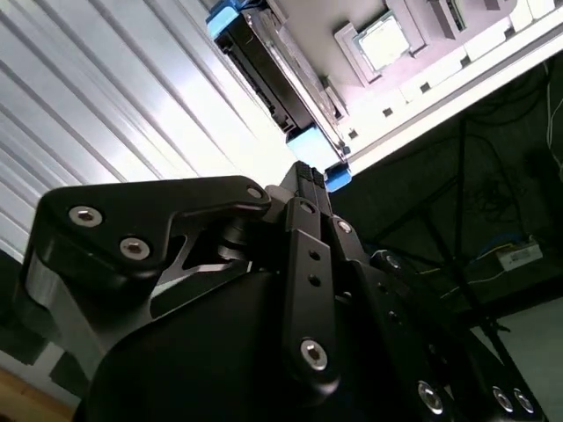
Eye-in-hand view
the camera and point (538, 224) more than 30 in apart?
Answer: Yes
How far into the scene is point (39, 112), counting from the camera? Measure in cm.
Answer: Maybe 35.7 cm.
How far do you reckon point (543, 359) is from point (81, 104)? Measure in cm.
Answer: ~175.9 cm
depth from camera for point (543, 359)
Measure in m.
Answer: Depth: 1.370 m.
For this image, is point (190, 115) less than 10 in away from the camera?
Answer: No
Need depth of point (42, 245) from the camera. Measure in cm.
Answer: Point (42, 245) sits about 7.0 cm away.
